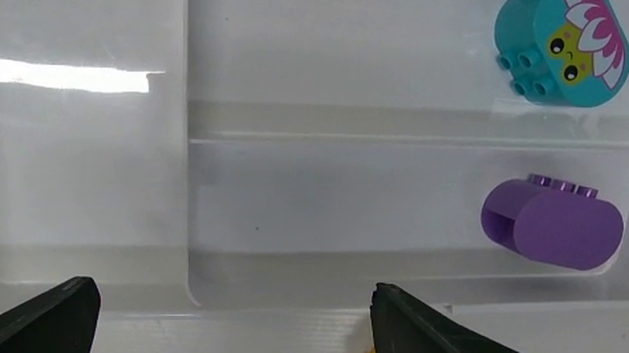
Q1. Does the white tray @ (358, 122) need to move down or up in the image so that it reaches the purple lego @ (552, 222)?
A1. down

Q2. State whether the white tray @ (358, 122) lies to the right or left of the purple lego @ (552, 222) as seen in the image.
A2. left

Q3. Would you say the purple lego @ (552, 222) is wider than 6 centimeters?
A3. no

